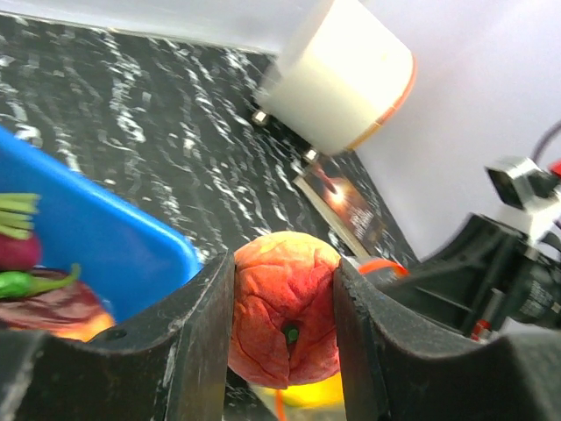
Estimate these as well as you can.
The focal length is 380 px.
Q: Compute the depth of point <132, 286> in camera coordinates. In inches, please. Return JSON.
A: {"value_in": 14.9}
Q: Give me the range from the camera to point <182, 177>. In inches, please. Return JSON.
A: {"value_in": 21.6}
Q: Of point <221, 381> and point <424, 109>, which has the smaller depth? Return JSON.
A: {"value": "point <221, 381>"}
